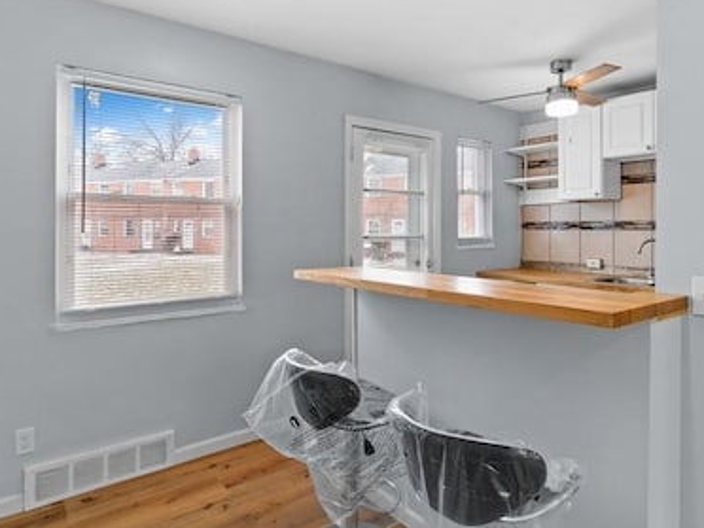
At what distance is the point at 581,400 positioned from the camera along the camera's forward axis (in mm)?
1679

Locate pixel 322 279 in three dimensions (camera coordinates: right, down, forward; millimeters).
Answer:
(-114, 54, 2302)

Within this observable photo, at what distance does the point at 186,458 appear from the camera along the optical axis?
130 inches

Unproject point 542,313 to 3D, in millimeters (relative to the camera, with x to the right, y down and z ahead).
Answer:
(516, 128, 1413)

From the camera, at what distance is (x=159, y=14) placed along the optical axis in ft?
9.72

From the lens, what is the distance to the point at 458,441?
137cm

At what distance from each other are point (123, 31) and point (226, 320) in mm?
1749

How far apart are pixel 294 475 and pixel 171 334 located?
1053 mm

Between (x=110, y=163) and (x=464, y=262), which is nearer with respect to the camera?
(x=110, y=163)

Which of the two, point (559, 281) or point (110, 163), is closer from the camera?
point (110, 163)

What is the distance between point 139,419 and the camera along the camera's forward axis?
10.3 ft

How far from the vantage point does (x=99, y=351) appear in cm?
300

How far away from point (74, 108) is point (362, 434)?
2210mm

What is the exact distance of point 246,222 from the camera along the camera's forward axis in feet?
11.3

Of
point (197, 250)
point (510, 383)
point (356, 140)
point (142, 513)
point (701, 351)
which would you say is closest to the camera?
point (701, 351)

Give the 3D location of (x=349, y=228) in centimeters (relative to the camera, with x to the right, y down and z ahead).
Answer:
(0, -28, 393)

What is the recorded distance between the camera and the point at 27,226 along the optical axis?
9.01 ft

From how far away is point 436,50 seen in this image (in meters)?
3.47

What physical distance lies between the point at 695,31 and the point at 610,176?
117 inches

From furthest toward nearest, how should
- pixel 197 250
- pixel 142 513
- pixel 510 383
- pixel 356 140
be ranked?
1. pixel 356 140
2. pixel 197 250
3. pixel 142 513
4. pixel 510 383

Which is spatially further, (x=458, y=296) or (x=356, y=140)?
(x=356, y=140)

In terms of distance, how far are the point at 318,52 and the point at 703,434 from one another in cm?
306

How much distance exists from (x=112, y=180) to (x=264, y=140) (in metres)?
0.94
